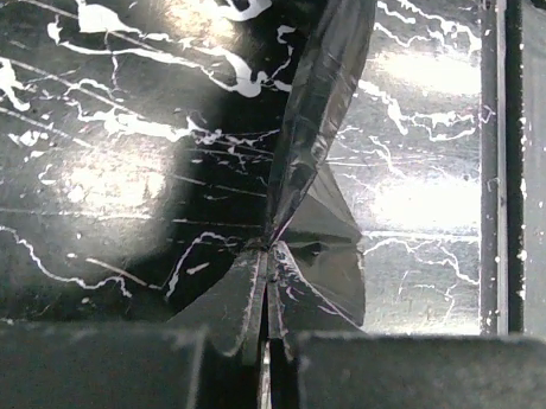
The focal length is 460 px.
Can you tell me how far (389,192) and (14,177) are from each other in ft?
0.66

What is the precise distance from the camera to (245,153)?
9.40 inches

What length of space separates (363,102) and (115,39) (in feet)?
0.47

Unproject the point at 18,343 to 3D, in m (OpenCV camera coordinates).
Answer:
(-0.022, 0.012, 0.040)

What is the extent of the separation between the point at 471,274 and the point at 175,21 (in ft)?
0.80

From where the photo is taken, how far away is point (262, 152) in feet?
0.80

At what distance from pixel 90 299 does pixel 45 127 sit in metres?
0.08

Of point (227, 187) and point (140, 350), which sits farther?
point (227, 187)

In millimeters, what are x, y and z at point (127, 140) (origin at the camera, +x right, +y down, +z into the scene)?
(-67, -30, 212)

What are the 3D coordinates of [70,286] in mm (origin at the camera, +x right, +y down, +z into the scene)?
(-87, 35, 199)

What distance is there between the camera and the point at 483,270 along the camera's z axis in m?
0.32

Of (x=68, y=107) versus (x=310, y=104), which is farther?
(x=68, y=107)

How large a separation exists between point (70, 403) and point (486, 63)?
368 millimetres

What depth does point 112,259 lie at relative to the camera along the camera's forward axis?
20.7cm

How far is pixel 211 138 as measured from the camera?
231mm

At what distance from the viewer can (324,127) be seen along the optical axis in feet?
0.56

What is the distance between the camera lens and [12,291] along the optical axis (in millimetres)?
189

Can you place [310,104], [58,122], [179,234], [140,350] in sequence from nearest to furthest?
[140,350], [310,104], [58,122], [179,234]

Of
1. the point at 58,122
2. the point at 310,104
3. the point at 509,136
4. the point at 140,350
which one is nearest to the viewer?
the point at 140,350

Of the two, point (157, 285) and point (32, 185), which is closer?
point (32, 185)

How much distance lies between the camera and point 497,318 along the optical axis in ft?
1.08

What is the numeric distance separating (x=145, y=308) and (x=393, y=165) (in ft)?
0.55

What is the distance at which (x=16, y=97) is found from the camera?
192mm
